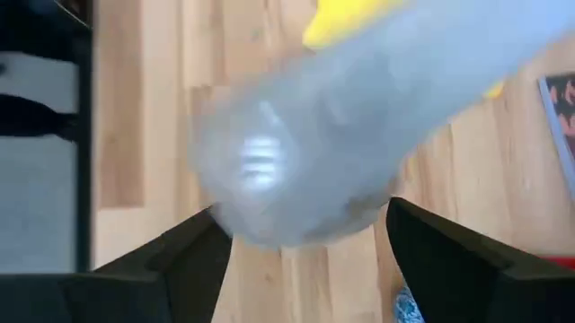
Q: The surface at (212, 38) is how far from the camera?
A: 30.9 centimeters
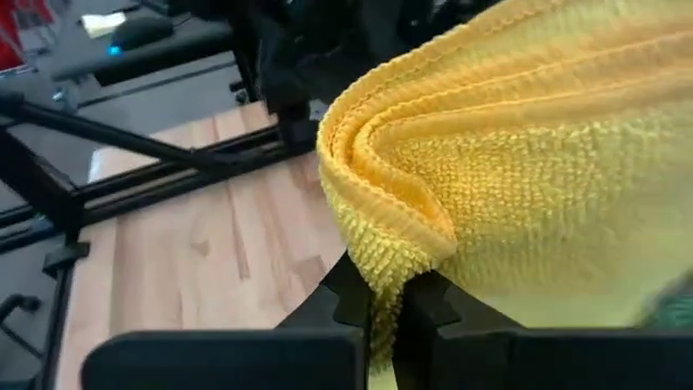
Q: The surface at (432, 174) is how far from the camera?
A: 9.0 centimeters
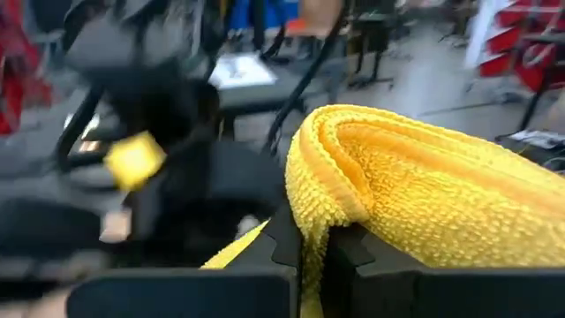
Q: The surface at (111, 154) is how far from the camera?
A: 15.1 centimeters
